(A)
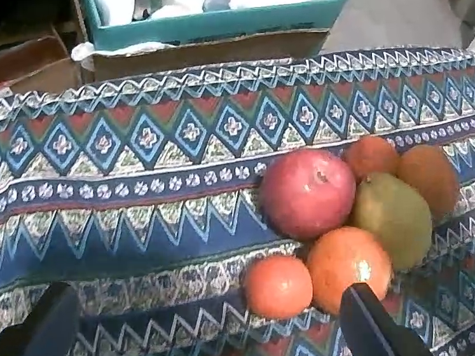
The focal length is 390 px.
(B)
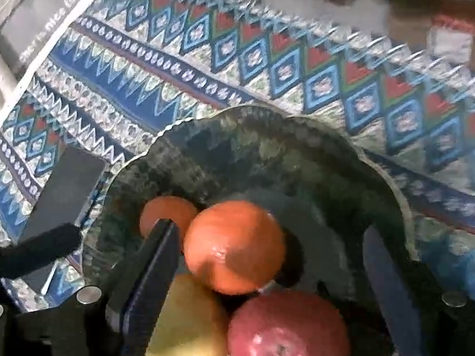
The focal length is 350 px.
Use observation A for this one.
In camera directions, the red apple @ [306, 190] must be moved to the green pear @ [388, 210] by 6.6 centimetres to the right, 1.5 centimetres down and 0.4 centimetres forward.
